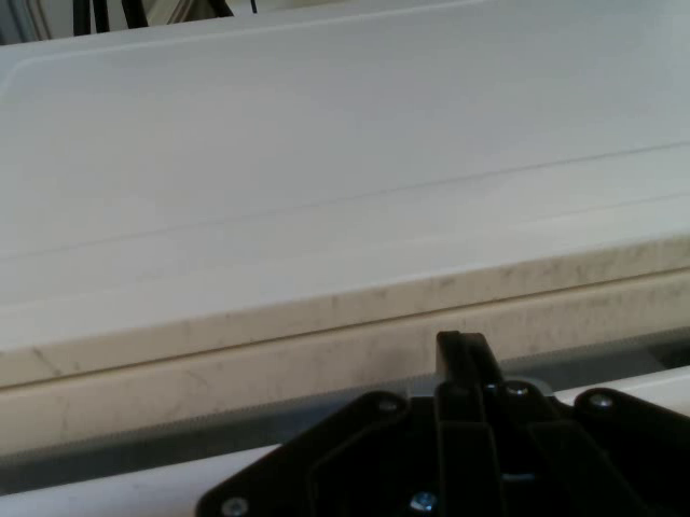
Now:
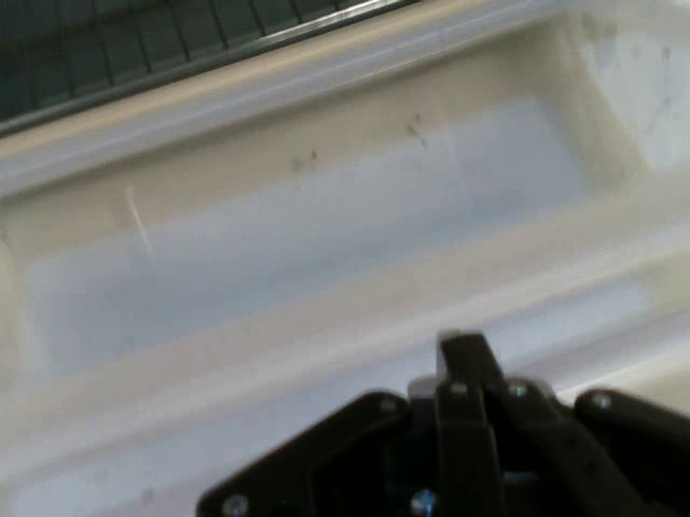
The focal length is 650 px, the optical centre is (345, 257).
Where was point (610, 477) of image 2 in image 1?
on the gripper
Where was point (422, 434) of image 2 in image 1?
on the gripper
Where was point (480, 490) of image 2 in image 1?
on the gripper
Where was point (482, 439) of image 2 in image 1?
on the gripper
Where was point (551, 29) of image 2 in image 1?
out of view
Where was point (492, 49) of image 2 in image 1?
out of view
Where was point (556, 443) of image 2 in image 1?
on the gripper
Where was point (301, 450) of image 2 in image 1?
on the gripper
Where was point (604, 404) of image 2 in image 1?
on the gripper
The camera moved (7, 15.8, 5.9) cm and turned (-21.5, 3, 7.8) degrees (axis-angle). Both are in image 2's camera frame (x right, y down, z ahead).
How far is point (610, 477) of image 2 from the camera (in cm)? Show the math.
In image 1: it moves with the camera, so can't triangulate
Estimated depth ≈ 10.2 cm
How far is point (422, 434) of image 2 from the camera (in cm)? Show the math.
In image 1: it moves with the camera, so can't triangulate
Estimated depth ≈ 13.0 cm
